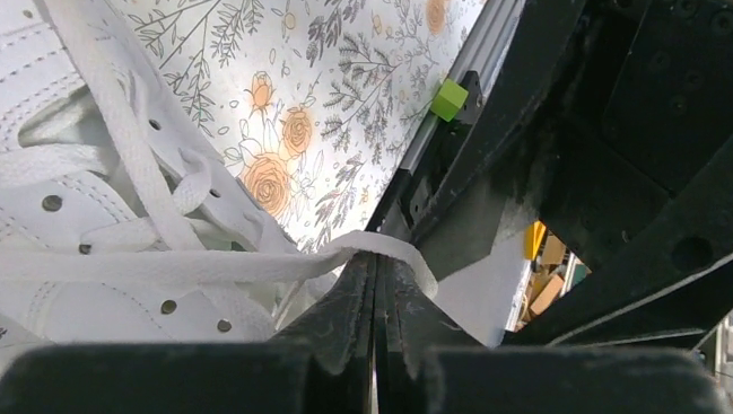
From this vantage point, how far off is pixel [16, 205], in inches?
Around 4.5 inches.
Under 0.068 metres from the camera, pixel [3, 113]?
No.
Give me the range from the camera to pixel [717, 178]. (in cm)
Around 10.2 centimetres.
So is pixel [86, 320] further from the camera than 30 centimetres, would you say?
No.
